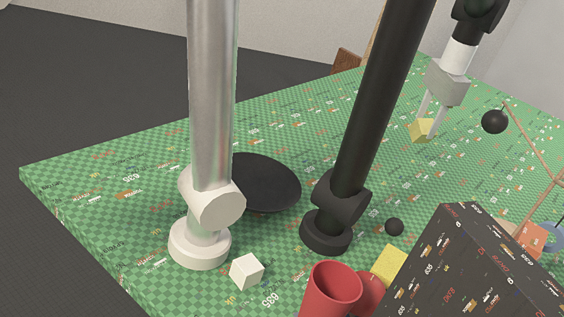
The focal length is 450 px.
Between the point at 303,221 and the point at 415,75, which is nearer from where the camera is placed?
the point at 303,221

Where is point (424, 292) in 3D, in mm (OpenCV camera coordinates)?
(167, 157, 527)

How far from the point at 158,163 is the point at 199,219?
0.308 m

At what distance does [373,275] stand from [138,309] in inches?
39.77

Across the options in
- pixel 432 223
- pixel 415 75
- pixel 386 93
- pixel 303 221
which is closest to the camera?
pixel 432 223

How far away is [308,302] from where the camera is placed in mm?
635

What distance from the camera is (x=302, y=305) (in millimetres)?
657

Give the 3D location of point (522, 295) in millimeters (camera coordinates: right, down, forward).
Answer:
(223, 128, 416)

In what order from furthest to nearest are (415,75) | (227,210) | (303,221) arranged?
1. (415,75)
2. (303,221)
3. (227,210)

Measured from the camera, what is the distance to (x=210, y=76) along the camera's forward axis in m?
0.532

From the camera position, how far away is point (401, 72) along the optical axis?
1.994 feet

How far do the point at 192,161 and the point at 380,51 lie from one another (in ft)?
0.975

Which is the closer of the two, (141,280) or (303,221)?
(141,280)

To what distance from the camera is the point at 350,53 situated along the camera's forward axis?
271.1 centimetres

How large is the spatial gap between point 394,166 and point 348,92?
41.1 centimetres

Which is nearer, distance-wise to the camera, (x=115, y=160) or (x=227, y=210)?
(x=227, y=210)

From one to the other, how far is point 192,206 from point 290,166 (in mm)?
410

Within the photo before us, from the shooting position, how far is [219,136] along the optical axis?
593mm

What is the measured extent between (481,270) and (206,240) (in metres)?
0.414

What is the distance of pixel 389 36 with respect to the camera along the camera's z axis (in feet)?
1.894

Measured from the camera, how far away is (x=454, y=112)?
1.628 meters

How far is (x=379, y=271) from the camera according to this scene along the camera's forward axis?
79.5 centimetres

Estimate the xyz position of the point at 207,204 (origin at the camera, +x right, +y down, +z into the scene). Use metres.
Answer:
(-0.107, 0.065, 0.644)
